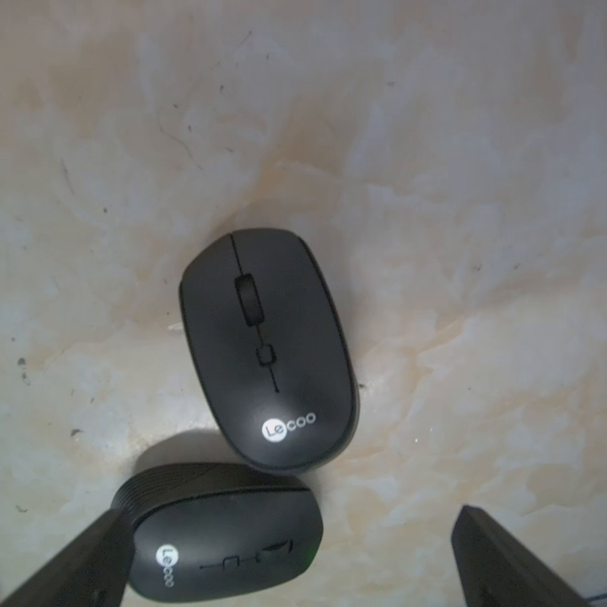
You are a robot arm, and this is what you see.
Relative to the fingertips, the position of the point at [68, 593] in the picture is lower.
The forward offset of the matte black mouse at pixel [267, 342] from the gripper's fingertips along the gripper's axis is 3.9 cm.
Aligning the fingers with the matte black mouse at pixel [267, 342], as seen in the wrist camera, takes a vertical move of 2.7 cm up.
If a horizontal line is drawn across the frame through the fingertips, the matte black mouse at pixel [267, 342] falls above it.
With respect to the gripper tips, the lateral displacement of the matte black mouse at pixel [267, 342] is 1.1 cm to the left.
